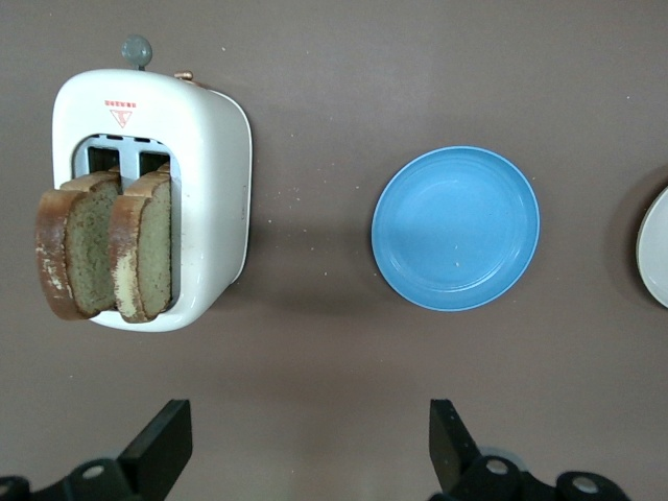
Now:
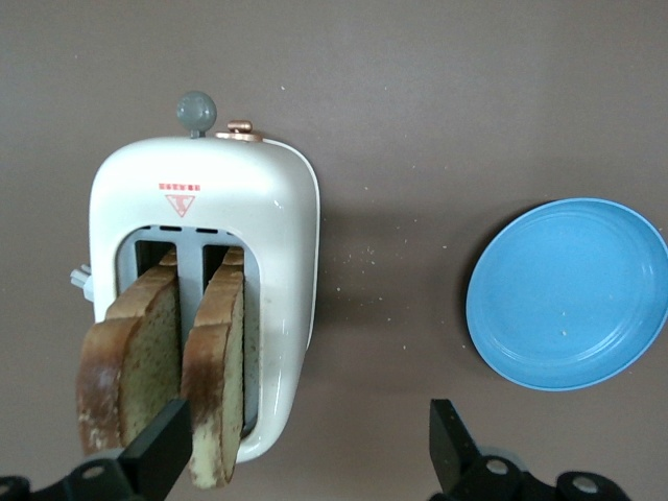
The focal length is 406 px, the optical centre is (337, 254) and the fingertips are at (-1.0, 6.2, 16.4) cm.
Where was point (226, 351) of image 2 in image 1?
[143, 212]
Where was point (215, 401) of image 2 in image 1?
[132, 241]
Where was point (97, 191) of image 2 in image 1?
[58, 106]
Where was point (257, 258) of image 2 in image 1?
[178, 161]
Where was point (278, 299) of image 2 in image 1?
[195, 194]
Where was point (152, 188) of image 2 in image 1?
[100, 104]
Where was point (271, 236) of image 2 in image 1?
[190, 145]
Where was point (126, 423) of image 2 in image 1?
[71, 261]
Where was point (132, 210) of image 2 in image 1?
[84, 121]
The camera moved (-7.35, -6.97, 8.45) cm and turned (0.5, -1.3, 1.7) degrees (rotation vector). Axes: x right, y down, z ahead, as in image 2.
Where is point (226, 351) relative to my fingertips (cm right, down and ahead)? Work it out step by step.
Same point in image 1: (143, 212)
Lens distortion: small
Corrected for the turn = (143, 212) rotated by (-0.5, 1.3, -1.7) degrees = (153, 222)
Disparity in y = 222 - 351 = -129 px
Pixels from centre = 222 - 254 = -32 px
Depth = (focal length * move down - pixels from centre * move ahead) / disparity = (406 * (-6.97) - (-32) * 8.45) / (-129) = (-2829.82 - (-270.4)) / (-129) = -2559.42 / (-129) = 19.8 cm
Right of the camera = (x - centre x) * depth / focal length = (226 - 337) * 19.8 / 406 = -5.4 cm
Down from the camera = (y - centre y) * depth / focal length = (351 - 254) * 19.8 / 406 = 4.7 cm
From the fingertips = (right, down, depth) - fingertips = (-5.4, 4.7, 19.8) - (-1.0, 6.2, 16.4) = (-4.4, -1.5, 3.4) cm
Would closing now pinch that exact spot? no
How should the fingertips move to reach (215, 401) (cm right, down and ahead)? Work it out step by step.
Same point in image 1: (132, 241)
Lens distortion: small
Corrected for the turn = (132, 241) rotated by (-0.5, 1.3, -1.7) degrees = (143, 251)
Disparity in y = 251 - 401 = -150 px
Pixels from centre = 251 - 254 = -3 px
Depth = (focal length * move down - pixels from centre * move ahead) / disparity = (406 * (-6.97) - (-3) * 8.45) / (-150) = (-2829.82 - (-25.35)) / (-150) = -2804.47 / (-150) = 18.7 cm
Right of the camera = (x - centre x) * depth / focal length = (215 - 337) * 18.7 / 406 = -5.6 cm
Down from the camera = (y - centre y) * depth / focal length = (401 - 254) * 18.7 / 406 = 6.8 cm
From the fingertips = (right, down, depth) - fingertips = (-5.6, 6.8, 18.7) - (-1.0, 6.2, 16.4) = (-4.6, 0.6, 2.3) cm
Would closing now pinch that exact spot? no
